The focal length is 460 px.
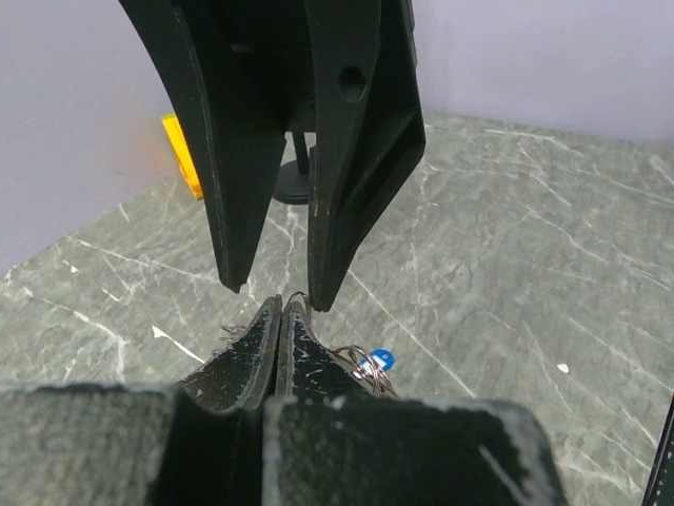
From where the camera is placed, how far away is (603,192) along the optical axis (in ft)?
1.88

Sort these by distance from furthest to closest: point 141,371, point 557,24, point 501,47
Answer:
point 501,47 → point 557,24 → point 141,371

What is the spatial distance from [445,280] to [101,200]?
1.715 ft

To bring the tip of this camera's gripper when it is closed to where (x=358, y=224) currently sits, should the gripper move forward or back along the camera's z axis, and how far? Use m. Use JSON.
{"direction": "forward", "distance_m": 0.022}

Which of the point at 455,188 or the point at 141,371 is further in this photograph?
the point at 455,188

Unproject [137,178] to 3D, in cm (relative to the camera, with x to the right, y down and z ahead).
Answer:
(-32.2, -12.0, 71.0)

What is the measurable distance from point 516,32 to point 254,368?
2.485ft

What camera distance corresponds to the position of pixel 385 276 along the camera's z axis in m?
0.50

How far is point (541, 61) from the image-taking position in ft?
2.29

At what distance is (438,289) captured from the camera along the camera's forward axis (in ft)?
1.57

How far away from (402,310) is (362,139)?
0.32 meters

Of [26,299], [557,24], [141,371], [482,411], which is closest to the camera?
[482,411]

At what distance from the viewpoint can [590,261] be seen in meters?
0.48

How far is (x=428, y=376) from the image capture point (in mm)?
399

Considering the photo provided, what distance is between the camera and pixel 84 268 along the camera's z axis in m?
0.57

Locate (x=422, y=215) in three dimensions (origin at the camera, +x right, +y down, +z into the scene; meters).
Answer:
(0.106, -0.047, 0.578)

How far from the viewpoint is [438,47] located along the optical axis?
787 mm

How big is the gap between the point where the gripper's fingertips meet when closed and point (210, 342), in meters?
0.33

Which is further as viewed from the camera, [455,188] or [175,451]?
[455,188]

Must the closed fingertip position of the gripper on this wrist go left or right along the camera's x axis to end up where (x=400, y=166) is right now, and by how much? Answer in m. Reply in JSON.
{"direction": "right", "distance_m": 0.041}

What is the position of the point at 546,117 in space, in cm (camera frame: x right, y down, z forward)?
(33.0, -21.4, 74.2)

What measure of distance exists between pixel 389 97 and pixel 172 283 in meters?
0.44

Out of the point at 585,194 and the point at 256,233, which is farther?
the point at 585,194

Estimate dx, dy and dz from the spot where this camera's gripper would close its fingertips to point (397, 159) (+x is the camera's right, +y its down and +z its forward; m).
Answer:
(0.040, -0.054, 0.028)

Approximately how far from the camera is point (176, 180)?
726mm

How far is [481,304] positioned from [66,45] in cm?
59.9

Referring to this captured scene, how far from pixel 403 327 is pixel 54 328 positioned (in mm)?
388
